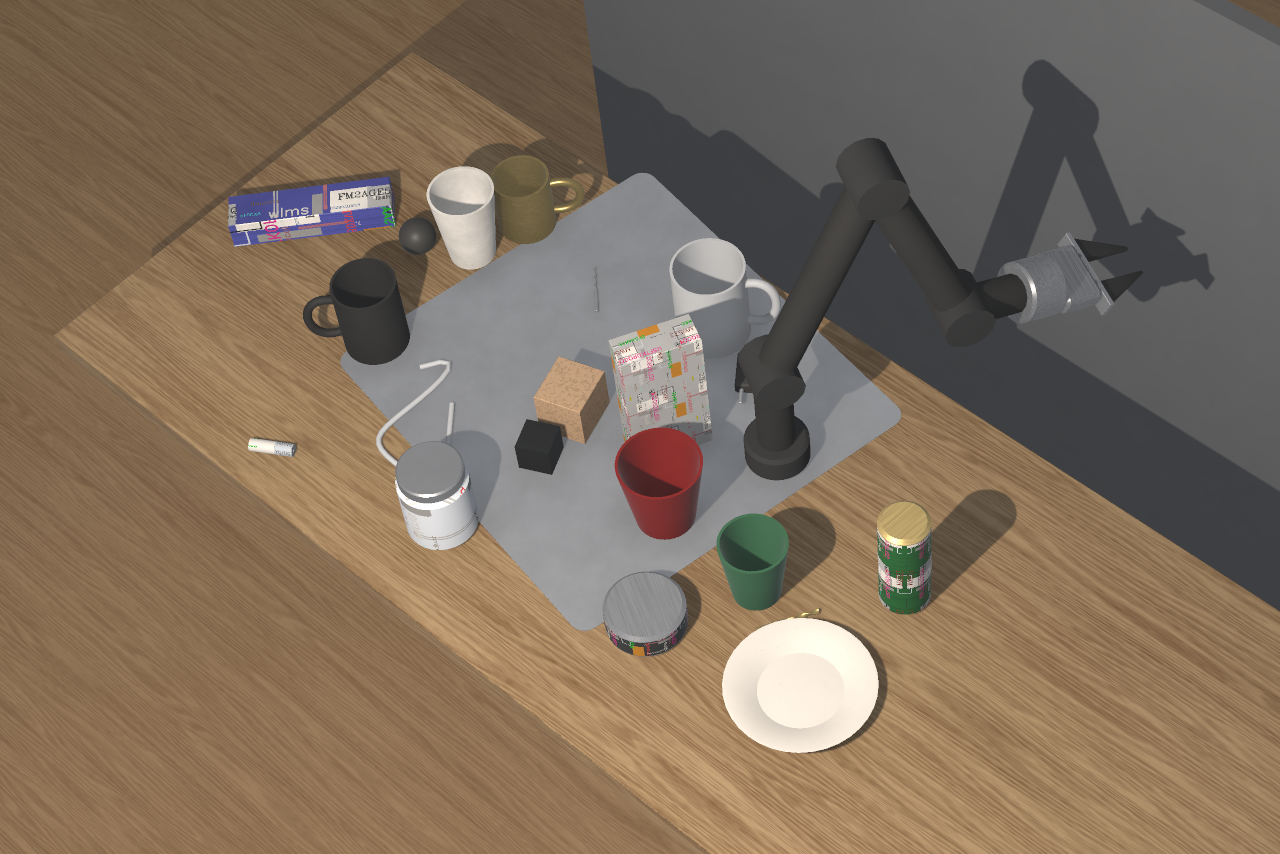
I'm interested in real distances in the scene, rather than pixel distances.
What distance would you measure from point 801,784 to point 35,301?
80.29 inches

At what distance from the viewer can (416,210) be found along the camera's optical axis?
3024 mm

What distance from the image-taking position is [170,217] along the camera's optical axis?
4.23 m

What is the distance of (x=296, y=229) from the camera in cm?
300.0

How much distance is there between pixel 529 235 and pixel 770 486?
442 millimetres

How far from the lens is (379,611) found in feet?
12.28

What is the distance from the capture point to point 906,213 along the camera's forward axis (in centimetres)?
248.3

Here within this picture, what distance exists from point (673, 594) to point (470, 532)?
0.784 ft

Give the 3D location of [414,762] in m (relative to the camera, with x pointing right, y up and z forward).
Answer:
(-0.310, -0.461, 3.588)

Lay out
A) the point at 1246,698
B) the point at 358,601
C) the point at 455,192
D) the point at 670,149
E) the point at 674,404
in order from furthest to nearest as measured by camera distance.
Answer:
the point at 358,601
the point at 670,149
the point at 455,192
the point at 674,404
the point at 1246,698

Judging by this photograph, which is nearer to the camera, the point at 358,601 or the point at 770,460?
the point at 770,460

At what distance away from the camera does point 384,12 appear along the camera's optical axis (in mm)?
4473

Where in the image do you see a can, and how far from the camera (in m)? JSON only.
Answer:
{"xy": [904, 557], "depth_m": 2.550}

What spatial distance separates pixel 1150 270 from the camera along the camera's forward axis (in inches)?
114.35

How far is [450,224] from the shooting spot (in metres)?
2.89

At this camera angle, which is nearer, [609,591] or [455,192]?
[609,591]

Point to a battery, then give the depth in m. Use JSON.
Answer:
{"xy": [272, 447], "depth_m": 2.820}

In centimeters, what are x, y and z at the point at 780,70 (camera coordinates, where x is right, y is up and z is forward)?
(17.1, 43.5, 318.3)

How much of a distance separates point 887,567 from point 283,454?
2.242 ft
